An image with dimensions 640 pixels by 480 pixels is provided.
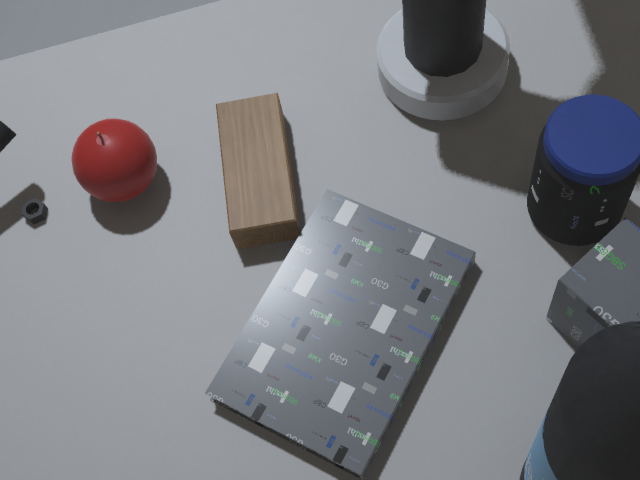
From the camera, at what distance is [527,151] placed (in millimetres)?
780

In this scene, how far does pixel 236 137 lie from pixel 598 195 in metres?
0.310

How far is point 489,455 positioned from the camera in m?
0.668

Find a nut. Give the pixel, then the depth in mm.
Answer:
(30, 207), 805 mm

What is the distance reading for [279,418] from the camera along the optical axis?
67.8cm

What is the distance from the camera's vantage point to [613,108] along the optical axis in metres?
0.658

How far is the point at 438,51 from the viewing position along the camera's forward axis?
0.752 metres

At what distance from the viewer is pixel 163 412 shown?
71.1cm

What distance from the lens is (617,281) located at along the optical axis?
2.085 ft

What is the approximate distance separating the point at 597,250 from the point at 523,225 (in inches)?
4.22

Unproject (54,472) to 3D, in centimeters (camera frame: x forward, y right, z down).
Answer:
(69.9, -20.9, 18.3)

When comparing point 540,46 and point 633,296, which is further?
point 540,46

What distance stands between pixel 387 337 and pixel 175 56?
1.195 feet

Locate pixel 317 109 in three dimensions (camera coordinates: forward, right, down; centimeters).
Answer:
(82.4, -0.2, -12.1)

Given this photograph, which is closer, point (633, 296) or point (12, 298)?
point (633, 296)

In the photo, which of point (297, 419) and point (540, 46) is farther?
point (540, 46)

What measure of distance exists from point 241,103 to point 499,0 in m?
0.273

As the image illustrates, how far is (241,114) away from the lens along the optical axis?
788mm

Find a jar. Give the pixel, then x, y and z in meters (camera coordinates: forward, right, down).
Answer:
(584, 169), at (0.638, 0.190, -0.051)
